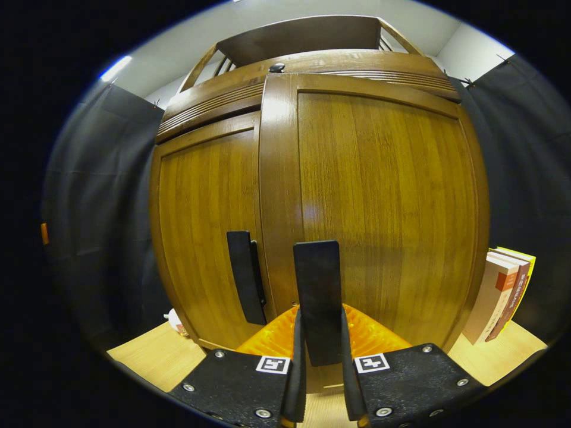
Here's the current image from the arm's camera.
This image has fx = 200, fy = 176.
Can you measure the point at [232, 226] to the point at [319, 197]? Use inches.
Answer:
4.8 in.
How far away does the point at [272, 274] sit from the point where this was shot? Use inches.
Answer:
6.9 in.
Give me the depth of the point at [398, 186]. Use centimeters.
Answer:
17.1 cm.
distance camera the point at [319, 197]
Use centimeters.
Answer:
18.2 cm.
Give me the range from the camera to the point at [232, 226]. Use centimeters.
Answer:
23.8 cm.
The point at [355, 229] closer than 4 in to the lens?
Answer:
No.
